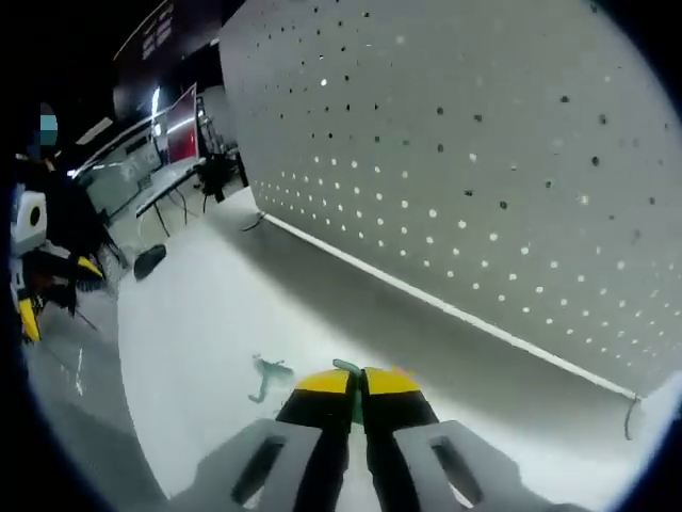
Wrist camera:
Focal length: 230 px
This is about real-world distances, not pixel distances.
The distance of the spot at pixel <231, 188> from the spot at pixel <530, 348> is about 3.531 metres.
The distance separating the spot at pixel <481, 98> and the spot at pixel <227, 373> is roughly 0.304 metres.
The z-distance from the camera to the spot at pixel <227, 373> is 0.182 metres.
In camera coordinates, the spot at pixel <225, 322> has a depth of 0.231 metres.
The z-distance from the camera to the spot at pixel <231, 188> is 2.841 metres.
From the spot at pixel <225, 322> to the spot at pixel <482, 373> it is 0.278 metres.
When the spot at pixel <530, 348> and the spot at pixel <481, 98> are compared by camera distance, the farther is the spot at pixel <530, 348>.
Along the camera's viewing axis, the spot at pixel <482, 373> is 0.159 metres out.
